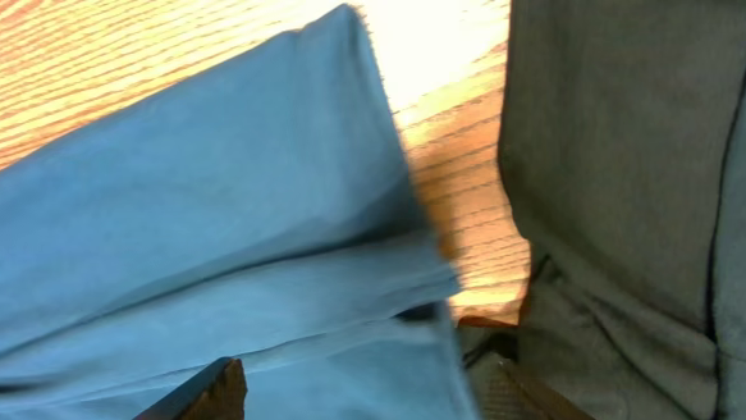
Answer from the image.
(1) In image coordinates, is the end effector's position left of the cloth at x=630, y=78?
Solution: yep
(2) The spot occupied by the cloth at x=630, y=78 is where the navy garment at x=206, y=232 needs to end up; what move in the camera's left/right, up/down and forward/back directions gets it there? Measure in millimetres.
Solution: right by 205 mm; up by 67 mm; back by 62 mm
